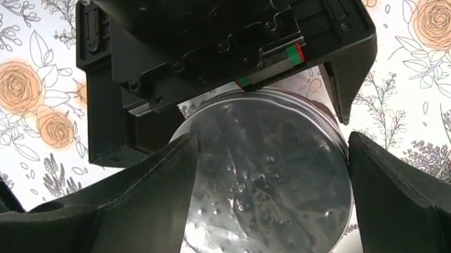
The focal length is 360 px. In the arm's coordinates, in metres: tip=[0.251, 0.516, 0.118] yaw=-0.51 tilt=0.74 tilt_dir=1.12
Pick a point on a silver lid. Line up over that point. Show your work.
Silver lid: at (270, 205)
Where the gripper would land: (272, 141)
Gap right in the image ≈ -0.001 m
Gap up in the image ≈ -0.028 m
Image right, in the arm's axes = (cos(yaw), sin(yaw)) = (cos(-0.51), sin(-0.51)) = (0.873, -0.488)
Image up, in the arm's axes = (-sin(yaw), cos(yaw)) = (0.488, 0.873)
Move = gap right × image right + gap up × image up = -0.001 × (0.873, -0.488) + (-0.028) × (0.488, 0.873) = (-0.015, -0.024) m
Target = tip + move = (0.251, 0.516) + (-0.015, -0.024) = (0.236, 0.492) m
Length of the move = √((-0.015)² + (-0.024)²) = 0.028 m
Lined up before the move (within 0.02 m)? 0.028 ≥ 0.02, so no
